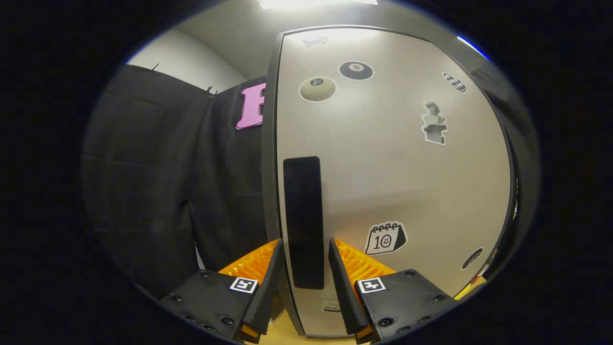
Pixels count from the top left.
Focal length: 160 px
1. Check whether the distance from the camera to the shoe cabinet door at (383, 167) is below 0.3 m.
Yes
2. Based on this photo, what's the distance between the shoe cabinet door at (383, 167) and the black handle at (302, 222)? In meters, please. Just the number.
0.104
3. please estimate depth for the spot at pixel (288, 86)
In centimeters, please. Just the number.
17.7
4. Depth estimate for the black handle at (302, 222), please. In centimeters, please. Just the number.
15.6
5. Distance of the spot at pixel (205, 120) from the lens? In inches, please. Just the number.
30.4
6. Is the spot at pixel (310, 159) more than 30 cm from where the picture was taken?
No
